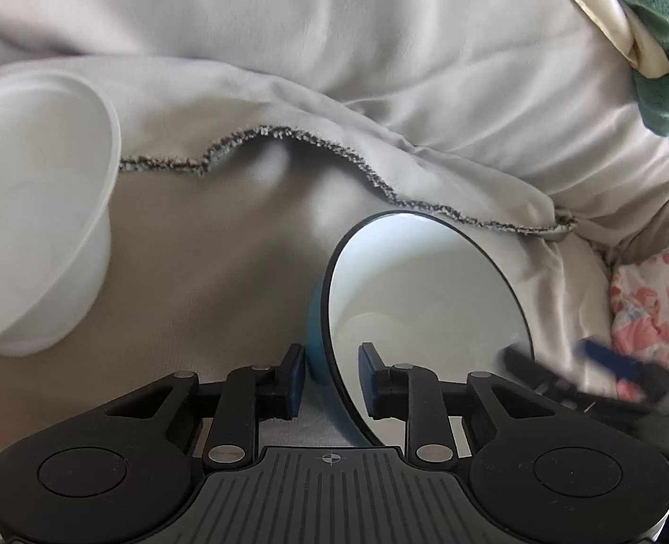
- How much distance separates the camera from the spot at pixel (120, 249)?
A) 0.172 metres B) 0.111 metres
- A) 0.172 metres
- The spot at pixel (201, 125) is how far from the camera?
A) 0.142 metres B) 0.224 metres
- B) 0.224 metres
- What's the camera depth reading for the spot at pixel (214, 72)?
A) 0.523 metres B) 0.771 metres C) 0.355 metres D) 0.241 metres
- D) 0.241 metres
